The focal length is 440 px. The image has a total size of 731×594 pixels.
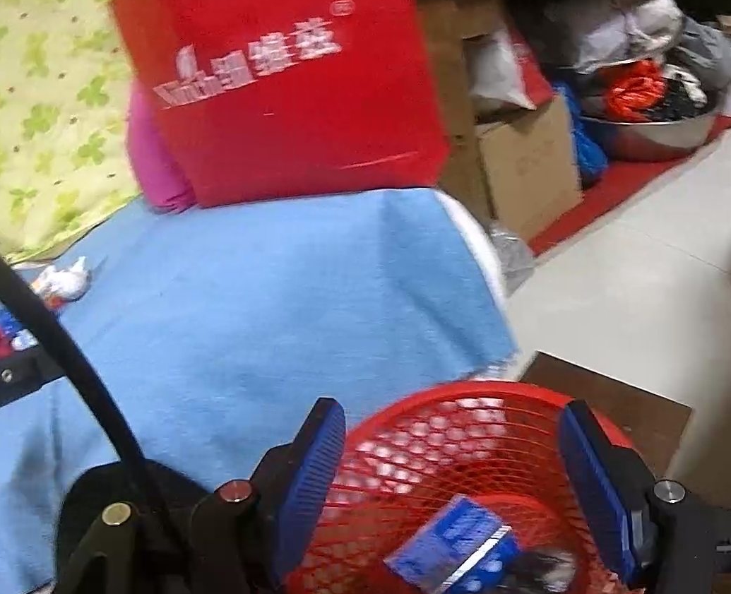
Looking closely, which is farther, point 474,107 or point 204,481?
point 474,107

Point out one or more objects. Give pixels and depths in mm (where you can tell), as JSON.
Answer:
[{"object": "blue cover", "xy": [271, 316], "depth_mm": 354}, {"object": "red mesh basket", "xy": [441, 414]}]

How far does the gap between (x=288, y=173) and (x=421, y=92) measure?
16.9 centimetres

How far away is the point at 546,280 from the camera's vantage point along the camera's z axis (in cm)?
86.8

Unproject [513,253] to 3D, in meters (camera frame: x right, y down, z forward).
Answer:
(0.295, -0.087, 0.836)

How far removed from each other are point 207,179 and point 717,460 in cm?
82.4

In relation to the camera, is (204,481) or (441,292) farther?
(441,292)

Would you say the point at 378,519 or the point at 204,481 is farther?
the point at 378,519

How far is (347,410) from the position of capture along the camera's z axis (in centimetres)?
32.1

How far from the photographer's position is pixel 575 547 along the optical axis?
0.924 ft

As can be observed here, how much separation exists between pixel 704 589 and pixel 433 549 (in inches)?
12.49

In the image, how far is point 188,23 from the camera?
1.104ft

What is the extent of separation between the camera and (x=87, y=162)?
3.173 feet

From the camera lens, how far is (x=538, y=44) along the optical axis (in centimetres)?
92.1

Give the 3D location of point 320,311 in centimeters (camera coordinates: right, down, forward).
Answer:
(-3.6, 1.1, 34.3)

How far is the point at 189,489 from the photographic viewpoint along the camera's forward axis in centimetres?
24.4

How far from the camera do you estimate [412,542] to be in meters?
0.32

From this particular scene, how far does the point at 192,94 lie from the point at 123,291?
246 mm
